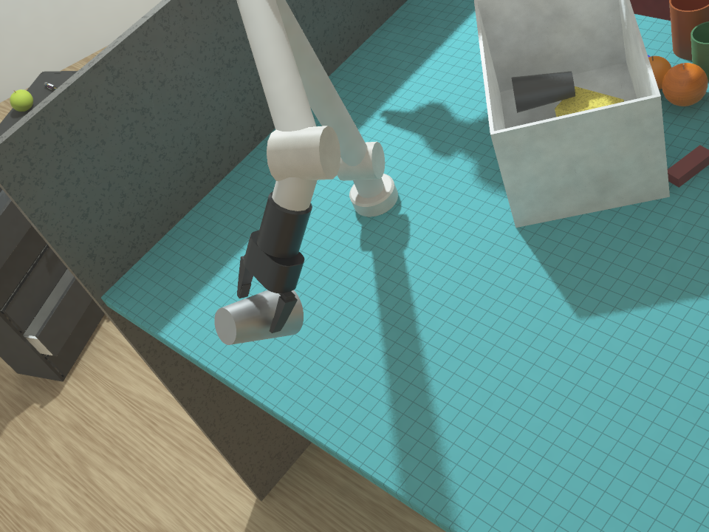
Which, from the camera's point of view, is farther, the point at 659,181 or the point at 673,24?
the point at 673,24

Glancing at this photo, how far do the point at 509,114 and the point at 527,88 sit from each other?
111 mm

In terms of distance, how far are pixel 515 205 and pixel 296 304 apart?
0.46 metres

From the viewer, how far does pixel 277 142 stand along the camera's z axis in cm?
116.4

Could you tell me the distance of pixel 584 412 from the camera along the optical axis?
1.34 meters

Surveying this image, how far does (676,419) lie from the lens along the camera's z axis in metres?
1.29

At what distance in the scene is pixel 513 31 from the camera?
1750mm

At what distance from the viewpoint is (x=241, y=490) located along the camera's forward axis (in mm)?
2485

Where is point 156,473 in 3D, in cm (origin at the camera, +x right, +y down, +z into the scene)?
(-56.0, 58.5, 261.1)

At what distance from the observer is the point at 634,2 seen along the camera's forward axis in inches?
90.76

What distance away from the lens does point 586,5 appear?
5.596 feet

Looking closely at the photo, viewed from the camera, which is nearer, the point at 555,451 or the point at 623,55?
the point at 555,451

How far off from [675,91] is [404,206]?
0.52 m

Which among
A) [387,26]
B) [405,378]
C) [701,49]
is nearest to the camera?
[405,378]

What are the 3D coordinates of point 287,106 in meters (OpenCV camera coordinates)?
(-0.085, -0.204, 1.183)

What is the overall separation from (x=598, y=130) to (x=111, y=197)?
910 mm

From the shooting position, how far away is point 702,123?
1.64m
